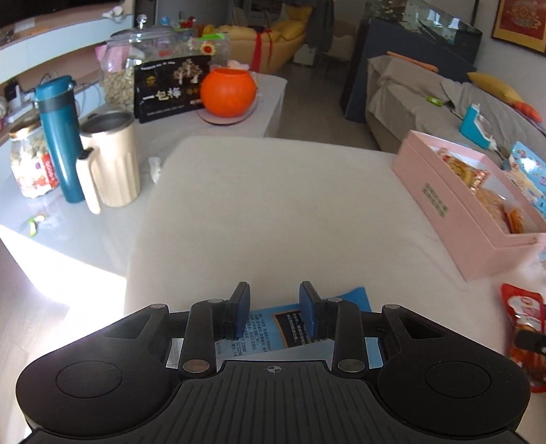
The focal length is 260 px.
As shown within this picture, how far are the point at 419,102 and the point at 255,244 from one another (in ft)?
4.844

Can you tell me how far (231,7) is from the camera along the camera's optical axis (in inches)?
155.12

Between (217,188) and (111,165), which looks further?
(111,165)

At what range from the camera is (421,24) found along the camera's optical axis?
4.557 feet

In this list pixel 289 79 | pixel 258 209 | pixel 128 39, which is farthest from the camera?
pixel 289 79

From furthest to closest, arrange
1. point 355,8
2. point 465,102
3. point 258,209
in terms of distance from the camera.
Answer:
point 355,8 → point 465,102 → point 258,209

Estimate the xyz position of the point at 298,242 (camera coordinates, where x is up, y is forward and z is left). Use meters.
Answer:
(-0.017, 0.219, -0.021)

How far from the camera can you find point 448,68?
1417 mm

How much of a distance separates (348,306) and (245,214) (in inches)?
6.04

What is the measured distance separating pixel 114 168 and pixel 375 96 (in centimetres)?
171.7

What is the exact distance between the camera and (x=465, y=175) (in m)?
0.262

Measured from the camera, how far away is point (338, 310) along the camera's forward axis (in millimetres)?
96

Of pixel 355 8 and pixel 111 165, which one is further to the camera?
pixel 355 8

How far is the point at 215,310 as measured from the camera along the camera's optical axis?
0.319 ft

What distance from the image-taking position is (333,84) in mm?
2857

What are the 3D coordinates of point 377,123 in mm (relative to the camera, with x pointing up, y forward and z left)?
(659, 1578, -700)

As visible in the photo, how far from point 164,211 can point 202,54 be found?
61.5cm

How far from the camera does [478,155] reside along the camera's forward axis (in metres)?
0.338

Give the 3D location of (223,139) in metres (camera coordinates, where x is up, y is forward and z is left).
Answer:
(0.108, 0.331, 0.065)

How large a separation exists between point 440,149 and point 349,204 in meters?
0.200

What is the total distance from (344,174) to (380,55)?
1.843 metres

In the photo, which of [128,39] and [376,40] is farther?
[376,40]

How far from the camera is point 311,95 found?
92.70 inches
